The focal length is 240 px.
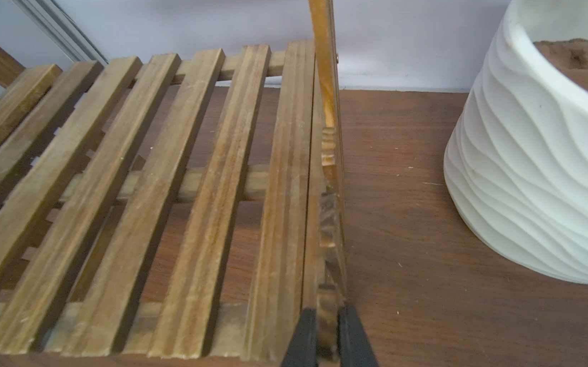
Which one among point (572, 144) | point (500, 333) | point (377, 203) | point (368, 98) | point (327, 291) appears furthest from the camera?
point (368, 98)

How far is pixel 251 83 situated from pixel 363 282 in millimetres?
201

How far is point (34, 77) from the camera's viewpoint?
0.689 ft

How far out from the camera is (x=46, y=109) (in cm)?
19.5

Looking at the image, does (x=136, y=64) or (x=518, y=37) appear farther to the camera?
(x=136, y=64)

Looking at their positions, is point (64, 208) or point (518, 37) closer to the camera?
point (518, 37)

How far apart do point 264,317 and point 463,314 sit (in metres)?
0.203

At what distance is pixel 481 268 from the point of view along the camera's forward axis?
218 millimetres

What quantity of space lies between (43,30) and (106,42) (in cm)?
8.0

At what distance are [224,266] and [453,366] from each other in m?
0.211

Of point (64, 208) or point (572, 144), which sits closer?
point (572, 144)

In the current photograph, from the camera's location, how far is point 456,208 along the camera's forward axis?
0.250m

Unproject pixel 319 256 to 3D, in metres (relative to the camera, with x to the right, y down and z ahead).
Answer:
(0.013, 0.033, 0.113)

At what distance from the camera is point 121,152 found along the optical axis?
0.166 meters

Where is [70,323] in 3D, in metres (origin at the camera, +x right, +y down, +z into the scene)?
(-0.105, 0.062, 0.126)

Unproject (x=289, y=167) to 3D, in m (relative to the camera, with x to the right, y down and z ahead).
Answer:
(-0.001, -0.009, 0.139)

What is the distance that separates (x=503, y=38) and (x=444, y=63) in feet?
0.741

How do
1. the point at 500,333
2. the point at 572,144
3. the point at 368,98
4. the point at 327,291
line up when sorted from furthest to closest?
the point at 368,98, the point at 500,333, the point at 572,144, the point at 327,291

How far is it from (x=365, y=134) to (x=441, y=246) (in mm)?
166

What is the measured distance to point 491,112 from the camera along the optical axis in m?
0.150

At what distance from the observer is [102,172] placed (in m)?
0.160

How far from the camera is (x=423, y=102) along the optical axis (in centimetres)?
33.4

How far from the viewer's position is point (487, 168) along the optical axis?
0.167 meters
